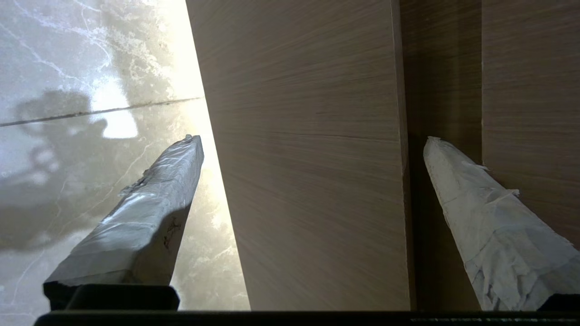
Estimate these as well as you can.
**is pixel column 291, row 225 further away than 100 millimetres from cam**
yes

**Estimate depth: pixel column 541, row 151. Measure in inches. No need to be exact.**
Estimated at 4 inches.

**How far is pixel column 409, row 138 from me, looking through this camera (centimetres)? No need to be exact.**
Its depth is about 13 centimetres.

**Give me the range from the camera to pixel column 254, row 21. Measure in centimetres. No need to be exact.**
Looks like 20 centimetres.

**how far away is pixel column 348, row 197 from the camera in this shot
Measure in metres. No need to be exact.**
0.16 metres or so.

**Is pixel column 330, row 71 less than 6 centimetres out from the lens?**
no

